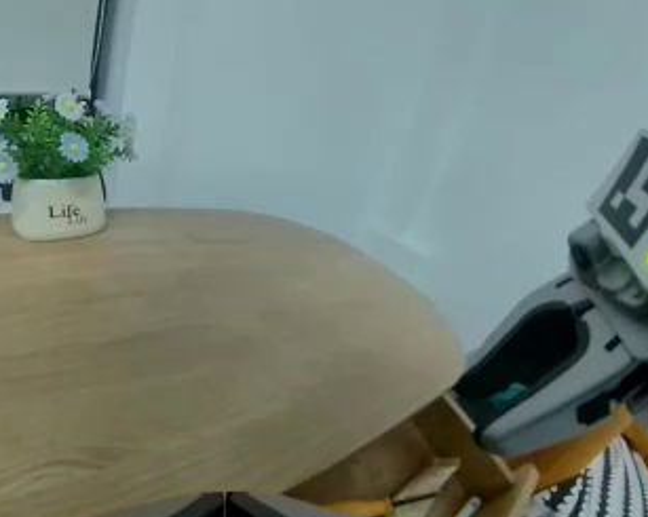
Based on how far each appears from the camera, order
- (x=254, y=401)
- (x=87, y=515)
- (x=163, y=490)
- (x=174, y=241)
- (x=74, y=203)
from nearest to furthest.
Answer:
1. (x=87, y=515)
2. (x=163, y=490)
3. (x=254, y=401)
4. (x=74, y=203)
5. (x=174, y=241)

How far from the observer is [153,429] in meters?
0.156

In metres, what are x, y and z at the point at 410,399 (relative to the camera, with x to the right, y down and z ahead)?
(0.089, 0.130, 0.296)

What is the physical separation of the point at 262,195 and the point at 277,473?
2.536 feet

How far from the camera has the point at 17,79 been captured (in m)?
0.424

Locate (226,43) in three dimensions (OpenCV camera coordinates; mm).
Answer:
(-169, -457, 611)

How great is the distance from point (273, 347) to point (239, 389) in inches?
2.65

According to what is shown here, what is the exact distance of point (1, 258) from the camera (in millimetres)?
237

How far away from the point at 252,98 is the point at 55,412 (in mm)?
744

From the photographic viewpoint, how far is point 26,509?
0.077m

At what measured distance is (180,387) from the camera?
19.6 centimetres

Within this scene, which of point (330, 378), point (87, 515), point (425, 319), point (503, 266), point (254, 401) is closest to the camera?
point (87, 515)

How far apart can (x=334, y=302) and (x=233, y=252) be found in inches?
6.30

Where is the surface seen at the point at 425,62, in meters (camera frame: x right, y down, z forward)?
(0.374, -0.675, 1.104)

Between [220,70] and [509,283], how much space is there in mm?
1083

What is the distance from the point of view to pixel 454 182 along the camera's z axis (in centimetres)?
120.6

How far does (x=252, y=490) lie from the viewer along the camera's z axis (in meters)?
0.151

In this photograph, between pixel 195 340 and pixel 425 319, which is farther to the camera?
pixel 425 319

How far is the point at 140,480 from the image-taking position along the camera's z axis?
0.408 ft

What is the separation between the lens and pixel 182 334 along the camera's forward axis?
0.816 ft

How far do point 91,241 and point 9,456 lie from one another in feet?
1.006

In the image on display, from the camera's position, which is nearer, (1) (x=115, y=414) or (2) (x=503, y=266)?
(1) (x=115, y=414)

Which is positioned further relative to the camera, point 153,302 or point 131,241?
point 131,241
